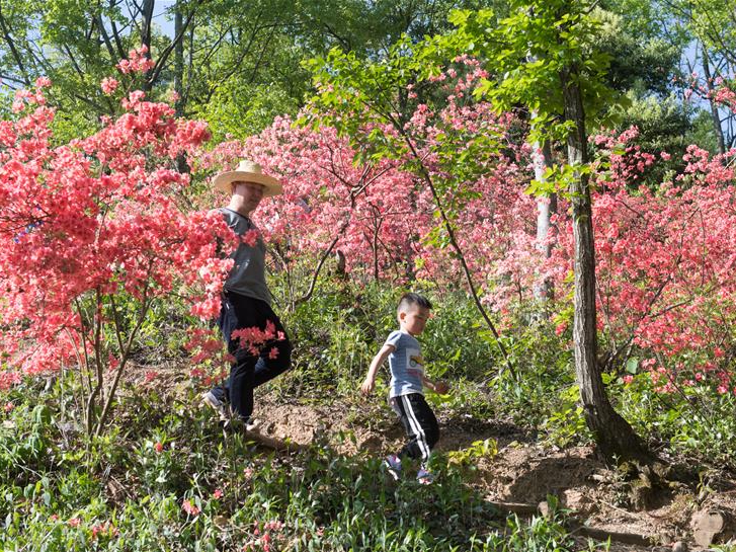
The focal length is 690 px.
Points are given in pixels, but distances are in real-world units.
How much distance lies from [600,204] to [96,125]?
12591mm

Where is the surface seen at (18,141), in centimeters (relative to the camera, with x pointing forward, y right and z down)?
(357, -184, -71)

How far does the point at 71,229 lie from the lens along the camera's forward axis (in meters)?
3.13

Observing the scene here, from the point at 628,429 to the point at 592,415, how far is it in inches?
9.7

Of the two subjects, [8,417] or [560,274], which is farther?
[560,274]

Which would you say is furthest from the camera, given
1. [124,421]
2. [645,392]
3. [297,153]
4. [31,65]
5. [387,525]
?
[31,65]

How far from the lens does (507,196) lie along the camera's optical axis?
10722mm

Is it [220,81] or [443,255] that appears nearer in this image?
[443,255]

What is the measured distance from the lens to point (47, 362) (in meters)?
3.61

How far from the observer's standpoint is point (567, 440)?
4.76m

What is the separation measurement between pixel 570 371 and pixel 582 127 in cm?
221

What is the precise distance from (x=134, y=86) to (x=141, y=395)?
12.1 meters

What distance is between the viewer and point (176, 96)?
486 cm

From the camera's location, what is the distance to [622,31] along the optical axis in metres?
19.9

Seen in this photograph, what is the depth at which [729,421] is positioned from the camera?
504cm

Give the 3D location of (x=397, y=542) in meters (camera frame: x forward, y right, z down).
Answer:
(3.22, 0.13, 1.23)

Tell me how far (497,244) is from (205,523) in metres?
6.73

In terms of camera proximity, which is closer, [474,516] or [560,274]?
[474,516]

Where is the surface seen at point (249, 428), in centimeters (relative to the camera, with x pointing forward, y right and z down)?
(437, -75, 97)

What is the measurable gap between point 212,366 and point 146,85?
11.7 m

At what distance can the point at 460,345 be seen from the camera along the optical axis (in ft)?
22.1

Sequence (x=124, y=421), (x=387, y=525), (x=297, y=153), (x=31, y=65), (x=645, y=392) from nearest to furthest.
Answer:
(x=387, y=525) < (x=124, y=421) < (x=645, y=392) < (x=297, y=153) < (x=31, y=65)

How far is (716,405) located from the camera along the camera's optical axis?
533cm
